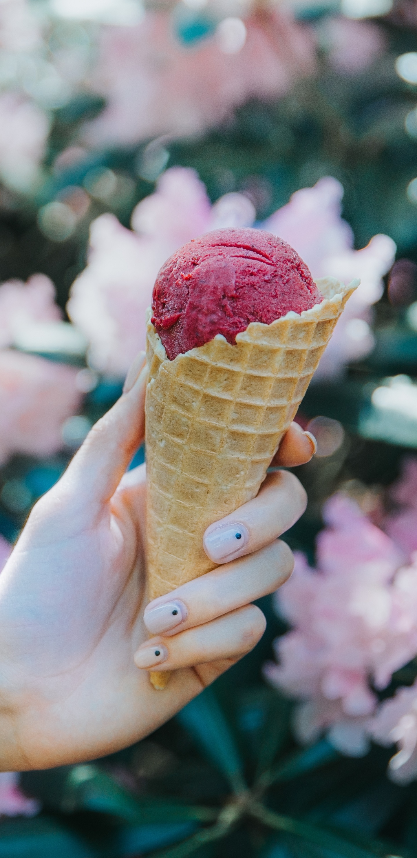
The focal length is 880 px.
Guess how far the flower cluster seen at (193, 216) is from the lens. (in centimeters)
About 41.1 cm.

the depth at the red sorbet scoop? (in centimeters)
The red sorbet scoop sits about 29.2 cm away.

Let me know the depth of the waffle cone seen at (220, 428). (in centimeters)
It's about 30.9 cm away.

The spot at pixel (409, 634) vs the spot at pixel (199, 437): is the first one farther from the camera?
yes

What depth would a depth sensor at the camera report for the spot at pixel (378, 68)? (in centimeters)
That's 47.9 cm.

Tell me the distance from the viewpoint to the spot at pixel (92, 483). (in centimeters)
The depth is 34.3 cm.

